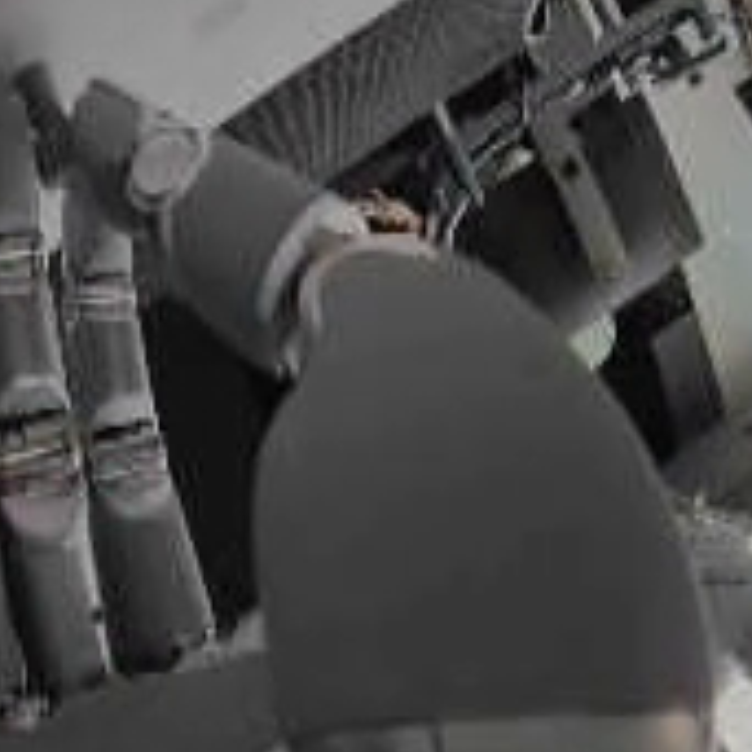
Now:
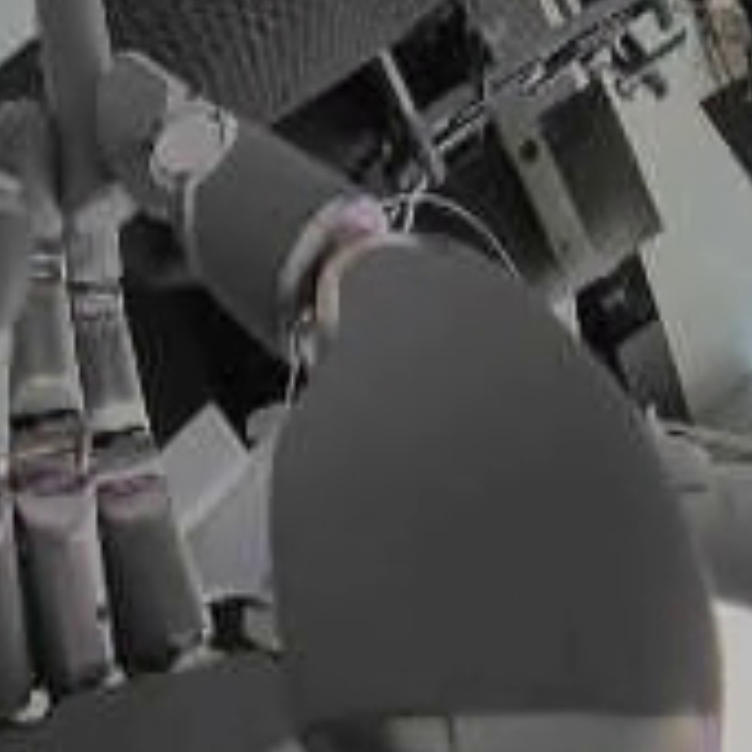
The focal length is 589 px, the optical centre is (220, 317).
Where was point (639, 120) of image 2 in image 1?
[674, 116]
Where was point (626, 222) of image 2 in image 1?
[666, 233]
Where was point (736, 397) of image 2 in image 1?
out of view
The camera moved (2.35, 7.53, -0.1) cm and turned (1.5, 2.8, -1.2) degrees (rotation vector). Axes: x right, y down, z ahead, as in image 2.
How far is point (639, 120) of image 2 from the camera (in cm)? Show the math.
Match in image 1: (674, 116)
Lens distortion: too large to triangulate
Depth ≈ 254.3 cm
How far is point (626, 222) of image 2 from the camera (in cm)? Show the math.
Match in image 1: (666, 233)
Lens distortion: too large to triangulate
Depth ≈ 107.0 cm
